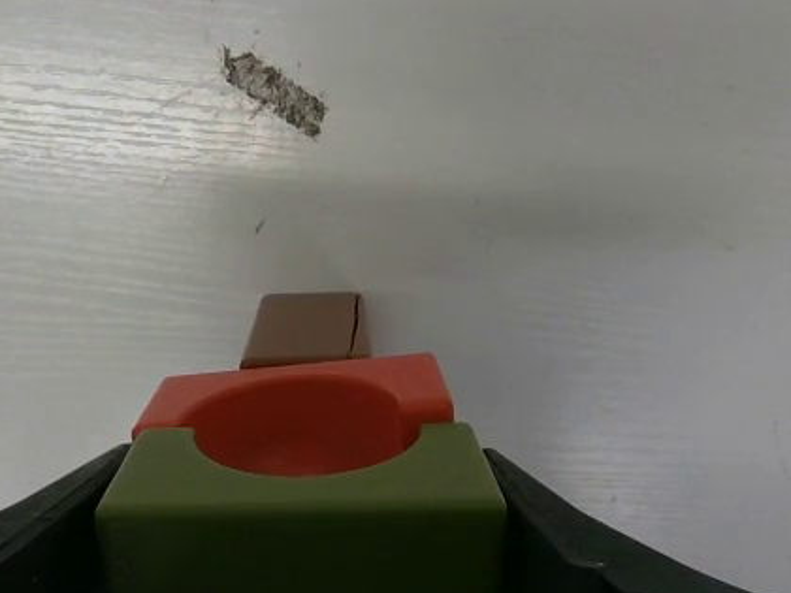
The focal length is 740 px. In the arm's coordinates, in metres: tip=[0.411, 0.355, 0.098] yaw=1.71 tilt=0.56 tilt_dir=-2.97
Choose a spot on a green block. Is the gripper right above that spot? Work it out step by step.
Green block: at (368, 567)
Spot straight below the gripper: (304, 464)
Offset right in the picture ≈ 0.012 m
Offset up in the picture ≈ 0.003 m
Picture right, in the arm's axes = (cos(yaw), sin(yaw)) = (cos(1.71), sin(1.71)) = (-0.139, 0.990)
Picture up, in the arm's axes = (-sin(yaw), cos(yaw)) = (-0.990, -0.139)
Move = offset right · picture right + offset up · picture up = 0.012 · (-0.139, 0.990) + 0.003 · (-0.990, -0.139) = (-0.005, 0.011) m
Goal = tip + move = (0.411, 0.355) + (-0.005, 0.011) = (0.406, 0.366) m
Length of the move = √((-0.005)² + 0.011²) = 0.012 m
Lined up (within 0.02 m)? 0.012 < 0.02, so yes
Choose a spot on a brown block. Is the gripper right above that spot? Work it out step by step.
Brown block: at (302, 328)
Spot straight below the gripper: (304, 464)
Offset right in the picture ≈ -0.004 m
Offset up in the picture ≈ 0.018 m
Picture right, in the arm's axes = (cos(yaw), sin(yaw)) = (cos(1.71), sin(1.71)) = (-0.139, 0.990)
Picture up, in the arm's axes = (-sin(yaw), cos(yaw)) = (-0.990, -0.139)
Move = offset right · picture right + offset up · picture up = -0.004 · (-0.139, 0.990) + 0.018 · (-0.990, -0.139) = (-0.017, -0.006) m
Goal = tip + move = (0.411, 0.355) + (-0.017, -0.006) = (0.394, 0.349) m
Length of the move = √((-0.017)² + (-0.006)²) = 0.018 m
Lined up (within 0.02 m)? 0.018 < 0.02, so yes
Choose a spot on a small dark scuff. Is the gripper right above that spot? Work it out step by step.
Small dark scuff: at (247, 72)
Spot straight below the gripper: (304, 464)
Offset right in the picture ≈ -0.019 m
Offset up in the picture ≈ 0.079 m
Picture right, in the arm's axes = (cos(yaw), sin(yaw)) = (cos(1.71), sin(1.71)) = (-0.139, 0.990)
Picture up, in the arm's axes = (-sin(yaw), cos(yaw)) = (-0.990, -0.139)
Move = offset right · picture right + offset up · picture up = -0.019 · (-0.139, 0.990) + 0.079 · (-0.990, -0.139) = (-0.076, -0.030) m
Goal = tip + move = (0.411, 0.355) + (-0.076, -0.030) = (0.335, 0.325) m
Length of the move = √((-0.076)² + (-0.030)²) = 0.082 m
Lined up (within 0.02 m)? 0.082 ≥ 0.02, so no
